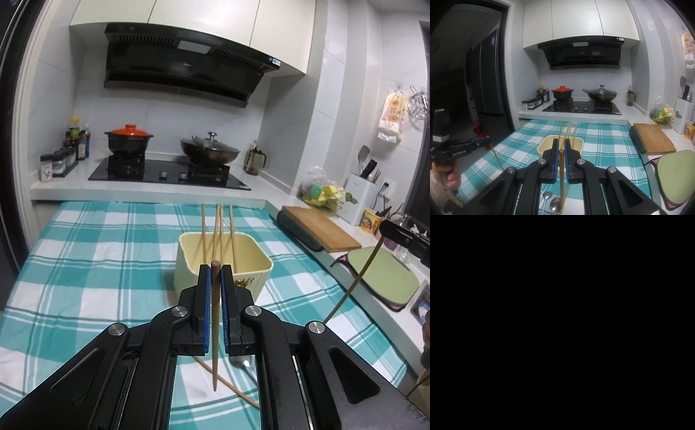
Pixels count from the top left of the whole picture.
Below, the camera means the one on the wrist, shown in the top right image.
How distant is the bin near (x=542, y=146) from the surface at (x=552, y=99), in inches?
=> 43.4 inches
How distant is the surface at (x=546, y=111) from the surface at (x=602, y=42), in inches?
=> 35.1 inches
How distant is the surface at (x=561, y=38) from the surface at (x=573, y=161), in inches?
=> 41.2 inches
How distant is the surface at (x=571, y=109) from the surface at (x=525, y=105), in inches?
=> 18.6 inches
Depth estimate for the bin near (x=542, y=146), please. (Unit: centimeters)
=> 39.2 centimeters.
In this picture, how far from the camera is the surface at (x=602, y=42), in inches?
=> Looks like 28.8 inches.
